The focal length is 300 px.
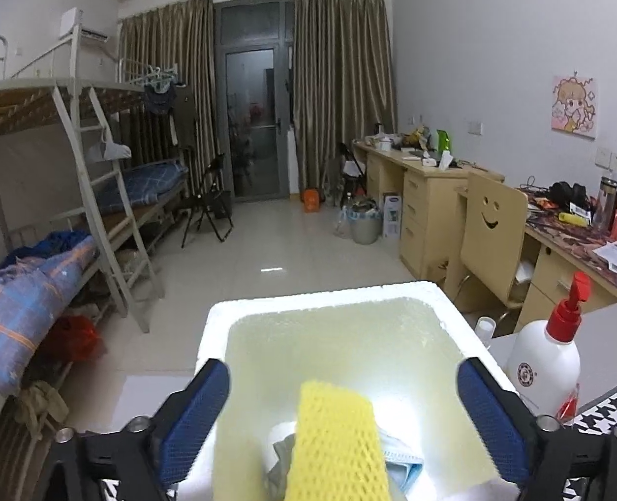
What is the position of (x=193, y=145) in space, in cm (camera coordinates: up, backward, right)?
(122.2, -318.0, -134.7)

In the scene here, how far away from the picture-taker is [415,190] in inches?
69.42

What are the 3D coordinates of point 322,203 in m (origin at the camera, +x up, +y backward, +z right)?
(0.551, -3.510, 0.152)

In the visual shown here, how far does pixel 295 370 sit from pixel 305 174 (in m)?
3.466

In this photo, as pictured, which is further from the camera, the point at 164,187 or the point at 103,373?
the point at 164,187

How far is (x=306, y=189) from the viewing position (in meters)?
3.558

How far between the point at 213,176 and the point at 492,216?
8.811 feet

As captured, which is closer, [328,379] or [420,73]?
[328,379]

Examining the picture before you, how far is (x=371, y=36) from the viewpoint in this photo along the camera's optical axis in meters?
2.919

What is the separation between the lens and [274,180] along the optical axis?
12.367 feet

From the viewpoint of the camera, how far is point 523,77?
1.214 m

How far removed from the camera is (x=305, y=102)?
10.603 feet

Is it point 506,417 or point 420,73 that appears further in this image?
point 420,73

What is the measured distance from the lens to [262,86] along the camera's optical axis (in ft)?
10.764

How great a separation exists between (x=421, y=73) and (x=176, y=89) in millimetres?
2443

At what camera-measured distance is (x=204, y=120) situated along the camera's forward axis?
125.61 inches

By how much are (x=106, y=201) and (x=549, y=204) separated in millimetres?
3310

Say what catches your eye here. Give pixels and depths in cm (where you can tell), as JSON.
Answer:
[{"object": "white foam box", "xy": [222, 321], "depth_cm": 19.9}, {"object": "smiley-face chair", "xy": [490, 233], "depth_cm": 99.3}, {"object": "yellow foam net sleeve", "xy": [337, 456]}, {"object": "blue face mask", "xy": [401, 462], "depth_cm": 18.5}]
